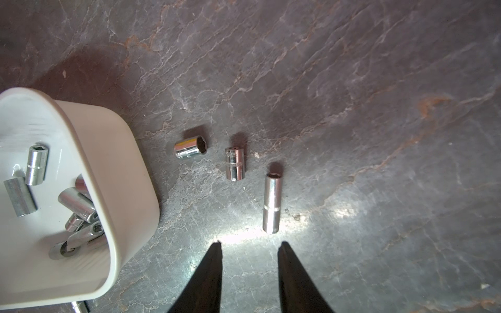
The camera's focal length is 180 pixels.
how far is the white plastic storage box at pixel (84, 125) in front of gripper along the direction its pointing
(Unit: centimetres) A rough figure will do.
7

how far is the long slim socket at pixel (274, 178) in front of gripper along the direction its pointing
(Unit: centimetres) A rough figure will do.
6

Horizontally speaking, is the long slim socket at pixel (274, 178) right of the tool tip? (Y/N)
Y

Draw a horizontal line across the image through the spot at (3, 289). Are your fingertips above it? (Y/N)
Y

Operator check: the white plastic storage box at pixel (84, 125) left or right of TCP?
left

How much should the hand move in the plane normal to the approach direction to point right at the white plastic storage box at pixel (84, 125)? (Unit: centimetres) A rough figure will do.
left 13; up 5

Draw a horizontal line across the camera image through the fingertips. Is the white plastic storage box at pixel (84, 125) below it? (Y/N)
N

